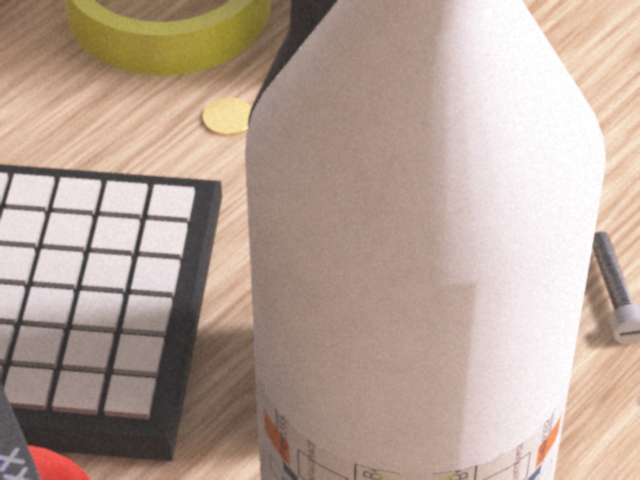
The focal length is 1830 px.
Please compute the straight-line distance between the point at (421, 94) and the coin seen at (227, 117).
38.1 cm
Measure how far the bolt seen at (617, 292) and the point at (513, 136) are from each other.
30.3 cm
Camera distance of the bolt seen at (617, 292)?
70.5 cm
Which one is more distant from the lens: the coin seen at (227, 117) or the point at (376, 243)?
the coin seen at (227, 117)
